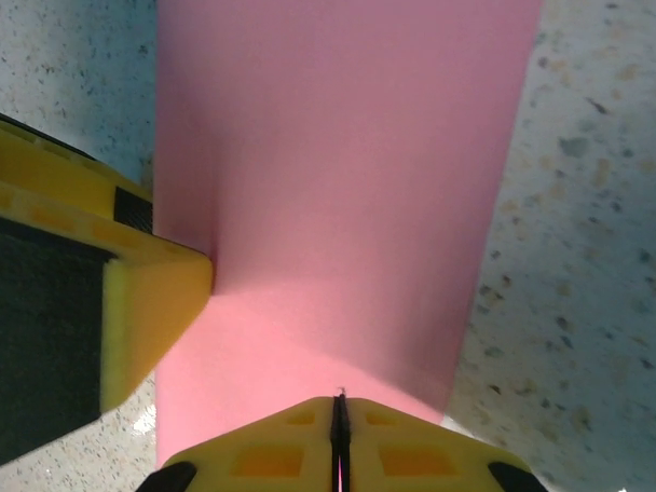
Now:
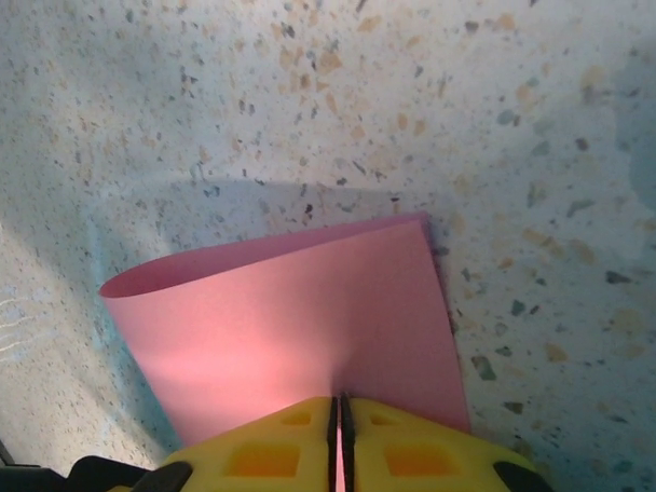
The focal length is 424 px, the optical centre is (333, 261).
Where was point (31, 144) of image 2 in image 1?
out of view
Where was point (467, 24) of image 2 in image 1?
out of view
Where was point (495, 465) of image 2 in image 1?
on the gripper
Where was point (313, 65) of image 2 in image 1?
out of view
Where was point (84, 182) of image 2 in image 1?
out of view
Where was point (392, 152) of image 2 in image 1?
out of view
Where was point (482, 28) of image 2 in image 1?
out of view
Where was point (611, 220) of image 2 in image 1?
out of view
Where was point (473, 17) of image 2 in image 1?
out of view
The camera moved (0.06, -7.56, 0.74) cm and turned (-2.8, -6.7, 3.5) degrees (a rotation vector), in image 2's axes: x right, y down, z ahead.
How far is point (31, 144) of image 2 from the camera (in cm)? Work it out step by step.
In image 1: out of view, so can't triangulate
Depth ≈ 17.9 cm
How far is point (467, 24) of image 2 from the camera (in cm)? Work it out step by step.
In image 1: out of view, so can't triangulate
Depth ≈ 6.0 cm
